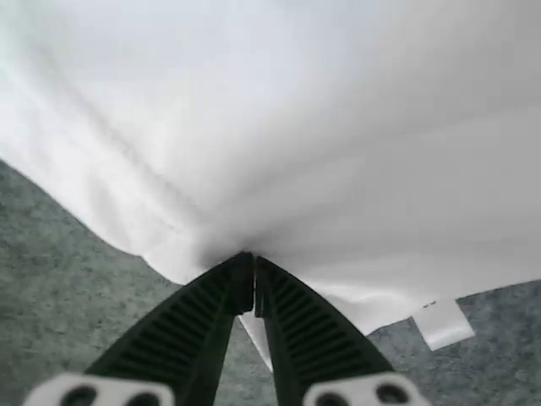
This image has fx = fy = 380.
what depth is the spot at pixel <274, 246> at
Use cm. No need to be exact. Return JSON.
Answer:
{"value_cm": 14}
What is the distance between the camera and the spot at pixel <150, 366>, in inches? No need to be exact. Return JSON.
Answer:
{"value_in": 3}
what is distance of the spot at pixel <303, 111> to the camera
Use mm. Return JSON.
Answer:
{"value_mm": 115}
